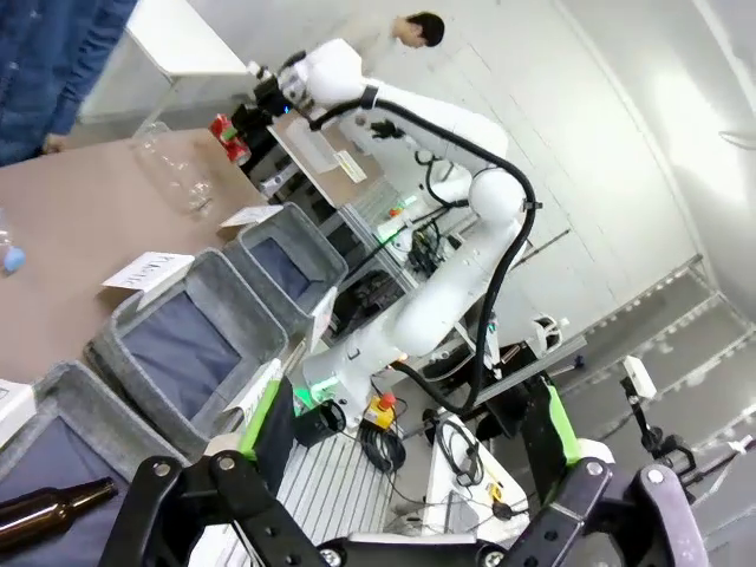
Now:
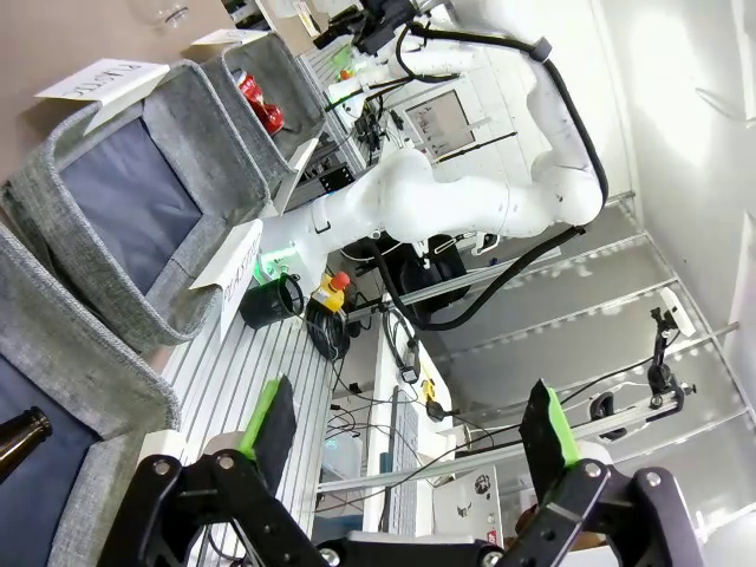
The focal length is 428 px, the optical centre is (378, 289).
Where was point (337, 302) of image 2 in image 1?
[386, 420]
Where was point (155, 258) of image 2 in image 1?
[203, 392]
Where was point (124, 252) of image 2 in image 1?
[179, 388]
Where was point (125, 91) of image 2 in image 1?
[162, 279]
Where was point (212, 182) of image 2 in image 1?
[246, 333]
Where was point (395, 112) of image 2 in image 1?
[452, 236]
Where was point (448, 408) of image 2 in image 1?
[519, 508]
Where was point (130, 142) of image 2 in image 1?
[178, 309]
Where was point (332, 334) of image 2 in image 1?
[388, 449]
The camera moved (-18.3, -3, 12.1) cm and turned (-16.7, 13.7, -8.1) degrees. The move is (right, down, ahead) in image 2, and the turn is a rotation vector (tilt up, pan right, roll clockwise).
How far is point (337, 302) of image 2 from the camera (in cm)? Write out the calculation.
Match in image 1: (386, 420)
Lens distortion: small
Corrected for the turn = (386, 420) rotated by (16.7, -13.7, 8.1) degrees = (274, 286)
Shift in x = 274 − 337 = -63 px
Pixels from centre = 274 − 378 = -104 px
Depth = (focal length × move right − pixels from centre × move ahead) ÷ shift = (428 × (-18.3) − (-104) × 12.1) ÷ (-63) = (-7832.4 − (-1258.4)) ÷ (-63) = -6574 ÷ (-63) = 104.3 cm
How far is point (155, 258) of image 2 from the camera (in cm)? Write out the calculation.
Match in image 1: (203, 392)
Lens distortion: too large to triangulate
Depth by eye ≈ 44.7 cm
